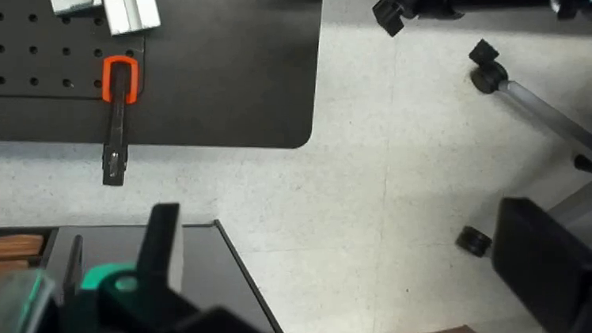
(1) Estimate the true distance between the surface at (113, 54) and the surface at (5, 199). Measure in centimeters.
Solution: ~70.0 centimeters
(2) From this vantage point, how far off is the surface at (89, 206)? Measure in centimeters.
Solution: ~117.1 centimeters
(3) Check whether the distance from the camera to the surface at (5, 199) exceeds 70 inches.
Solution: No
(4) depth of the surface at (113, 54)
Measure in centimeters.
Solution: ~57.6 centimeters
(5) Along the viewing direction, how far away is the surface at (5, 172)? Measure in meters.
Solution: ~1.113 meters
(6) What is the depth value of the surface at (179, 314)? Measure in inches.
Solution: ~4.2 inches
